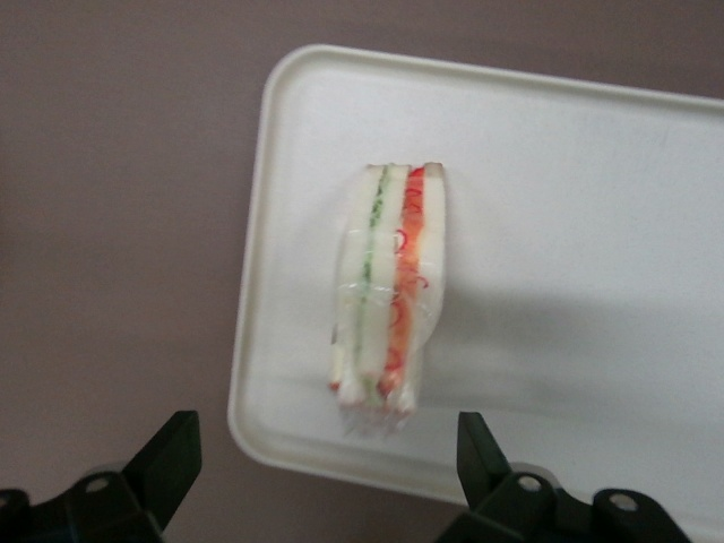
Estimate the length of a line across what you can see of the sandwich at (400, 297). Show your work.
Physical size ≈ 5.4 cm
Opposite edges: (334, 293), (443, 300)
Size in pixels = √((443 − 334)² + (300 − 293)²) = 109 px
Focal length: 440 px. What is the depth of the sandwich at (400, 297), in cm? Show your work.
Distance from the camera = focal length × physical size / size in pixels = 440 × 5.4 / 109 = 21.8 cm
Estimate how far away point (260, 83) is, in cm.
26.7
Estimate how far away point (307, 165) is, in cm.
27.0
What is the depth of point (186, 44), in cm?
26.8
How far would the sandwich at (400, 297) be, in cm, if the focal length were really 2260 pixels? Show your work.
Distance from the camera = focal length × physical size / size in pixels = 2260 × 5.4 / 109 = 112.0 cm
